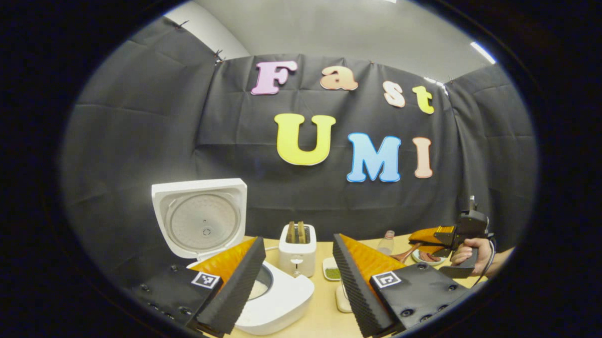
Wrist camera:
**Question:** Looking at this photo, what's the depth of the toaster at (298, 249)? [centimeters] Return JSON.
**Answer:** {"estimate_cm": 48.9}

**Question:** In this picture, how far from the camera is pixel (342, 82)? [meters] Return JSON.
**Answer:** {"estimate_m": 0.900}

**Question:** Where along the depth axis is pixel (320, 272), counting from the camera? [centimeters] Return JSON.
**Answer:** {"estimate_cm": 53.9}

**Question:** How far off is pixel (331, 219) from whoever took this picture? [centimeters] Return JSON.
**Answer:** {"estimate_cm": 92.3}

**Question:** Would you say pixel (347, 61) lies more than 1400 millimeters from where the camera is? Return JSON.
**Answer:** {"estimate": false}

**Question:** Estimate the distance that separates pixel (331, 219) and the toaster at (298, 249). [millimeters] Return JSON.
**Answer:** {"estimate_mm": 477}

